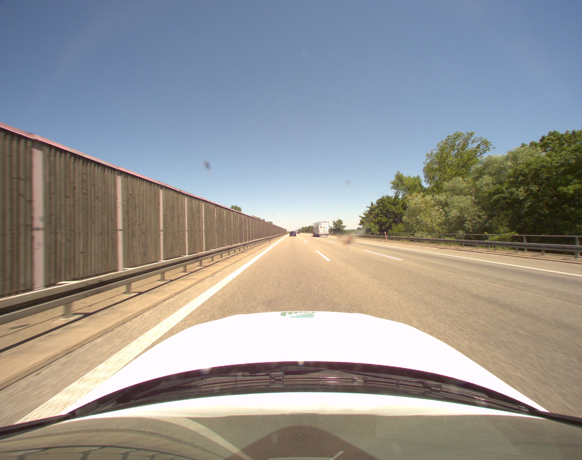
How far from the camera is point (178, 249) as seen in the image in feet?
31.3

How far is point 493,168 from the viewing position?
24977mm

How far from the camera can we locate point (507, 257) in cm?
1183

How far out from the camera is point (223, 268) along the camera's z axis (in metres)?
9.03

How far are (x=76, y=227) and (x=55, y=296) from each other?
8.51ft

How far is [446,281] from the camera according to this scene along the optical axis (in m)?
6.39

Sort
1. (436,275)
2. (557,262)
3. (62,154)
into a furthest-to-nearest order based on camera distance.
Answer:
(557,262)
(436,275)
(62,154)

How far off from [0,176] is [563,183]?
2906 cm

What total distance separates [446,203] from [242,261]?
28.4 meters

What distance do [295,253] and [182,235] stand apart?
23.9ft

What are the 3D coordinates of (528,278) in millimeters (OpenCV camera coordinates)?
(7126, 1492, 6657)

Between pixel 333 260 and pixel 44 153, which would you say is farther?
pixel 333 260

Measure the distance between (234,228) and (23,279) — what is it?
14.9m

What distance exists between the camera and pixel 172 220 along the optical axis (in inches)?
357

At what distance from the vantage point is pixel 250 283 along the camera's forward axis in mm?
6424

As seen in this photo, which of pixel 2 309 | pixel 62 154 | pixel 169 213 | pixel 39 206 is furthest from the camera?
pixel 169 213

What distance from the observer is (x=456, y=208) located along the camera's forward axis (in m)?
24.7

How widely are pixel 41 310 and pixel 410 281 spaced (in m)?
7.72

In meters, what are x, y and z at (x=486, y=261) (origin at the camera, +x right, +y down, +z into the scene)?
(9.12, 1.55, 10.39)

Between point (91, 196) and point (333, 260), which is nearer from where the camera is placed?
point (91, 196)

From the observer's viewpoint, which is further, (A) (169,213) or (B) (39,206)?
(A) (169,213)

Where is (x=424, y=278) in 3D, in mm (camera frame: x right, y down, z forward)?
(4018, 1534, 6757)

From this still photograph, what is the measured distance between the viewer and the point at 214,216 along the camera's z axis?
1399cm
